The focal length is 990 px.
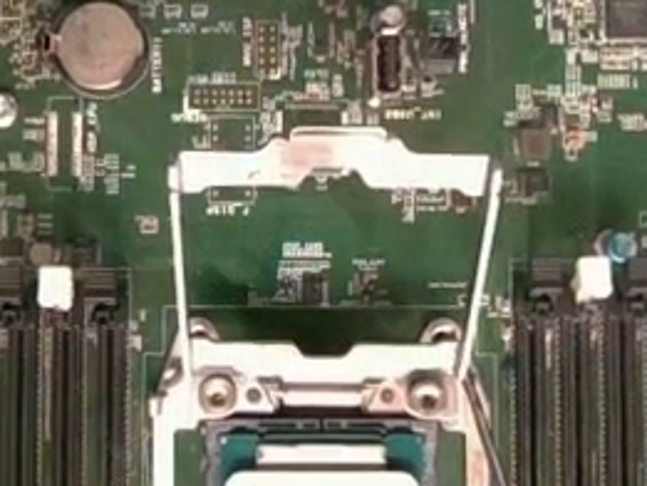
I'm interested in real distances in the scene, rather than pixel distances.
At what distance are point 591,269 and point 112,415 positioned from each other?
10.9cm

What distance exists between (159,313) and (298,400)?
3.7cm

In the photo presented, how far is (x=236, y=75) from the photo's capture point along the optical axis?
0.225 metres

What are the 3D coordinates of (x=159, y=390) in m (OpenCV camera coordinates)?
(-0.037, 0.033, 0.221)

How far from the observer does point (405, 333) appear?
0.227 meters

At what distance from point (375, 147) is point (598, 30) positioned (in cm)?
5.9

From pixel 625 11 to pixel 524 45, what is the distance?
0.025 meters

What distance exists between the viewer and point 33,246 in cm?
22.2

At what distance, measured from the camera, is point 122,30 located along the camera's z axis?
0.218 meters

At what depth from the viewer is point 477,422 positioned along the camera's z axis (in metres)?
0.215

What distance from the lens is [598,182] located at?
22.9 cm

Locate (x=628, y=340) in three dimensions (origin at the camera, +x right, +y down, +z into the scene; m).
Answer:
(0.067, 0.021, 0.225)

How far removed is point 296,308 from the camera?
0.226 m

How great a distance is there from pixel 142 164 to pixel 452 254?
7.4cm

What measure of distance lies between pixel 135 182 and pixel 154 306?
0.094 feet

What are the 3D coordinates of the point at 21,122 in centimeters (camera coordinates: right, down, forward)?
(-7.0, -2.8, 22.3)

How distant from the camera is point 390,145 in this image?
22.3cm

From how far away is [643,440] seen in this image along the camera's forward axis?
0.747 ft
